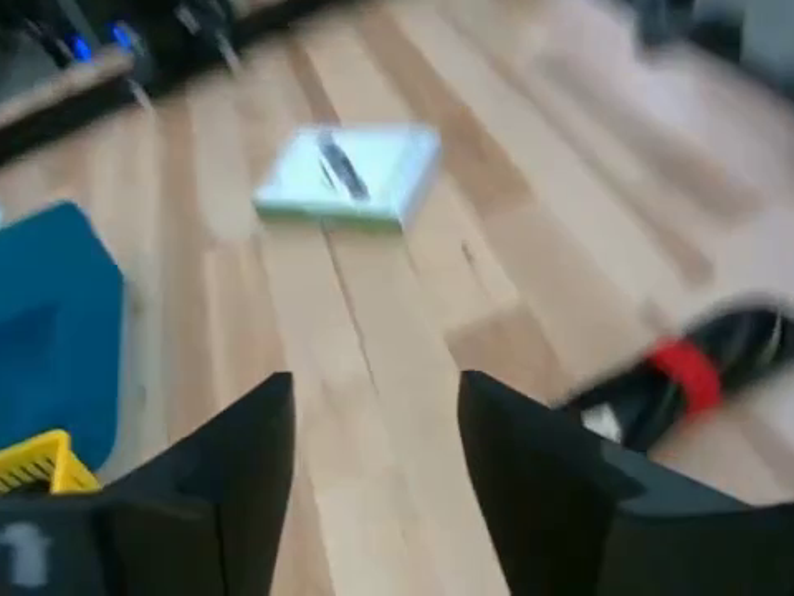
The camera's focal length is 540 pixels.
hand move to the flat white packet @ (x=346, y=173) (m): 0.00 left, 0.01 up, 0.29 forward
